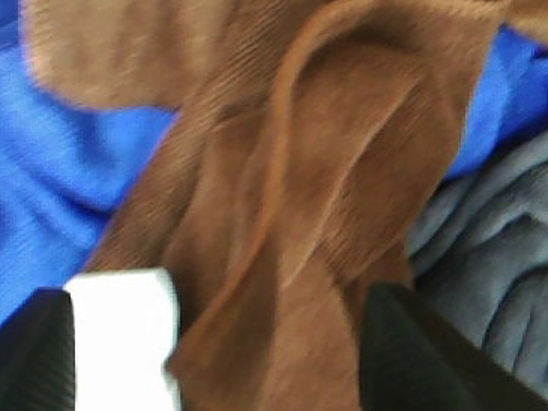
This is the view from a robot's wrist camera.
Between the spot at (x=496, y=339) and the spot at (x=53, y=53), the one lying at greater depth is the spot at (x=496, y=339).
The depth at the blurred towel @ (x=293, y=240) is 17.5 cm.
The actual distance between the blurred towel @ (x=293, y=240) and the spot at (x=373, y=18) is close to 6.1 cm.
Measured point to point, the spot at (x=53, y=53) and the spot at (x=496, y=339) are 14.4 cm apart.
The camera sees the spot at (x=140, y=101) at a depth of 19.3 cm.
Measured from the camera, the spot at (x=304, y=116) is 17.7 cm away.
The z-distance from the camera to the spot at (x=373, y=18) is 18.8 cm.
The actual distance between the spot at (x=140, y=101) and the spot at (x=158, y=194) is close to 2.9 cm.
